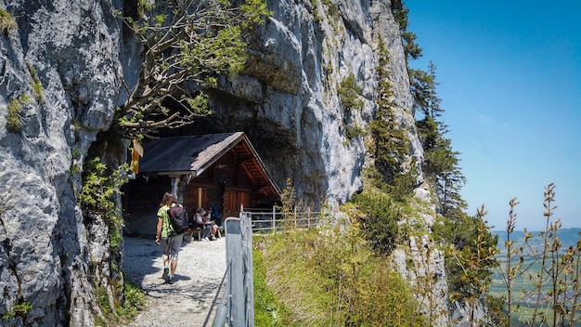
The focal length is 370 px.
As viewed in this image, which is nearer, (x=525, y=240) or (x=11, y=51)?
(x=525, y=240)

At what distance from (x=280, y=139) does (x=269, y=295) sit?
1470 centimetres

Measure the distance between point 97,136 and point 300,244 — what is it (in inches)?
216

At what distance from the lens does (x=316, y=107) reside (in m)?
21.4

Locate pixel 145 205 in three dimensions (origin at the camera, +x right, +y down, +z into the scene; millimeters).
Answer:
(-6335, 1842, 15977)

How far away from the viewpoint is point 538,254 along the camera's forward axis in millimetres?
2516

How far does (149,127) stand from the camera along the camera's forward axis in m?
9.09

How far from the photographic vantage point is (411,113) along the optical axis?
36188 millimetres

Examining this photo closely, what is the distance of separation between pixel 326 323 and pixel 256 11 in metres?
8.94

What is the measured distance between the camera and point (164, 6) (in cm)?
1264

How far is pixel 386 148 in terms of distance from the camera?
30.2m

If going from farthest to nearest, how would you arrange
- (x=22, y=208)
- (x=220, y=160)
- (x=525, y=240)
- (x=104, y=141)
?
(x=220, y=160) > (x=104, y=141) > (x=22, y=208) > (x=525, y=240)

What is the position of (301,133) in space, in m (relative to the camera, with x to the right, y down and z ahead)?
(0.62, -1.76, 21.36)

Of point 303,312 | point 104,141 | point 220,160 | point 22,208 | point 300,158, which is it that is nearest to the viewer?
point 22,208

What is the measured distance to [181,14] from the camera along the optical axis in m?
13.0

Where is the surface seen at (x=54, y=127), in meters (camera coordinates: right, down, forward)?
(-3.74, -0.57, 5.80)

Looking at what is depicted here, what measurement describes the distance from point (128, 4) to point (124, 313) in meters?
7.47

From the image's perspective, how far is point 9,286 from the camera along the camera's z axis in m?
4.18

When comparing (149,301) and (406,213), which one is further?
(406,213)

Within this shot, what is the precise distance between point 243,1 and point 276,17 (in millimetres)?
2145

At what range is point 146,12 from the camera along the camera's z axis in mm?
10094

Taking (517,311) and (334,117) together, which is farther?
(334,117)

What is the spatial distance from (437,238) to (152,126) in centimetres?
2151
